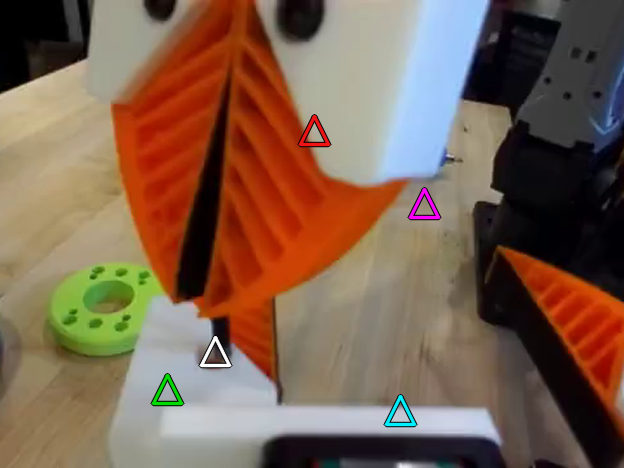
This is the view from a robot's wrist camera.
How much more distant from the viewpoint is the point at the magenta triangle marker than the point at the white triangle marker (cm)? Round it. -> 42cm
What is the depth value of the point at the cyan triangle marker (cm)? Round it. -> 11cm
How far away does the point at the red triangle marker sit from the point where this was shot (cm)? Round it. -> 10cm
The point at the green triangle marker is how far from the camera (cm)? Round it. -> 12cm
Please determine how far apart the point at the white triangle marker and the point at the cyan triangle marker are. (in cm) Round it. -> 8cm
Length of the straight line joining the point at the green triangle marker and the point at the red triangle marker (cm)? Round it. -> 7cm
